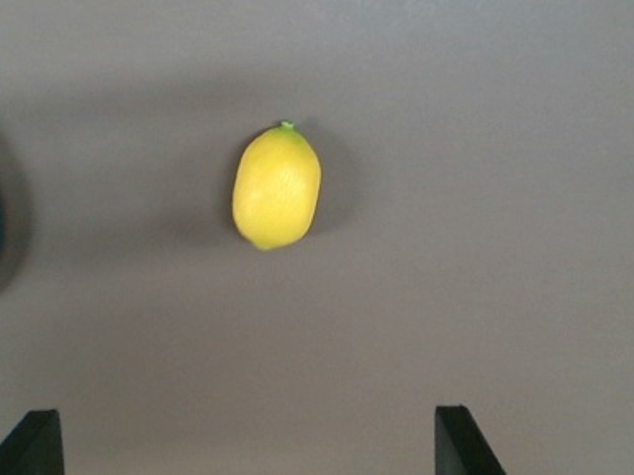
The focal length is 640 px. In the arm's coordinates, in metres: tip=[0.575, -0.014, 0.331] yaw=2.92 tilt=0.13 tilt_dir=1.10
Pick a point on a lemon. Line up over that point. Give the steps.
Lemon: at (279, 189)
Going straight down, the gripper lands at: (285, 174)
Offset right in the picture ≈ -0.005 m
Offset up in the picture ≈ -0.010 m
Picture right, in the arm's axes = (cos(yaw), sin(yaw)) = (cos(2.92), sin(2.92)) = (-0.976, 0.220)
Picture up, in the arm's axes = (-sin(yaw), cos(yaw)) = (-0.220, -0.976)
Move = offset right · picture right + offset up · picture up = -0.005 · (-0.976, 0.220) + (-0.010) · (-0.220, -0.976) = (0.007, 0.009) m
Target = tip + move = (0.575, -0.014) + (0.007, 0.009) = (0.582, -0.005) m
Distance to move = √(0.007² + 0.009²) = 0.011 m
Lined up already (within 0.02 m)? 0.011 < 0.02, so yes
